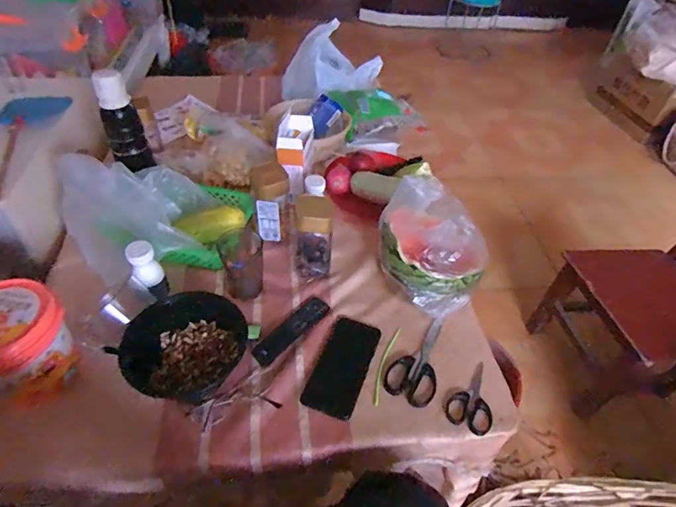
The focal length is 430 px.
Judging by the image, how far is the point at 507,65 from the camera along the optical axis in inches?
98.56

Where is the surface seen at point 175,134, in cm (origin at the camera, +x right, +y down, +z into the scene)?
(-41.6, -30.5, 109.8)

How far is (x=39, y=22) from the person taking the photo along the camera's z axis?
1117mm

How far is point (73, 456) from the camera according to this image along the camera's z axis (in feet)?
1.926

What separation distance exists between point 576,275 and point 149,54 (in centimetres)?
164.0

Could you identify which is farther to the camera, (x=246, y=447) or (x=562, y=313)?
(x=562, y=313)

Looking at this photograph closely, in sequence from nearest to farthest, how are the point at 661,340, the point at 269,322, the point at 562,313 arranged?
the point at 269,322 → the point at 661,340 → the point at 562,313

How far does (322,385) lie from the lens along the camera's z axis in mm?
634

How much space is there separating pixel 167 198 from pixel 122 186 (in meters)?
0.074

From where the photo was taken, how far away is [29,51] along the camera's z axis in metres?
1.063

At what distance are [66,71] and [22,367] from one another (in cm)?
90.4

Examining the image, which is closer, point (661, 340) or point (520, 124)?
point (661, 340)

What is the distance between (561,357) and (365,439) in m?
0.775

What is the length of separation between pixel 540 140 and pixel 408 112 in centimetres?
115.9

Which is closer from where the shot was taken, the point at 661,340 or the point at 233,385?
the point at 233,385

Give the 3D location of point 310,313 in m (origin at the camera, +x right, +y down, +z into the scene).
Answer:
(-0.046, 0.098, 0.701)

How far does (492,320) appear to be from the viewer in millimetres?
1311

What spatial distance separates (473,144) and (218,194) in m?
1.470

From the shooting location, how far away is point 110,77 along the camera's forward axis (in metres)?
0.737

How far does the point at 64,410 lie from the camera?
23.64 inches

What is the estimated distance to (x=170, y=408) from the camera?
22.68 inches

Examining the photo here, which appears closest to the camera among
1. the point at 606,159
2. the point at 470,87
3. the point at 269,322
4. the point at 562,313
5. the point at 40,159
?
the point at 269,322

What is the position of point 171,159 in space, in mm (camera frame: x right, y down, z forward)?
(-355, -201, 915)
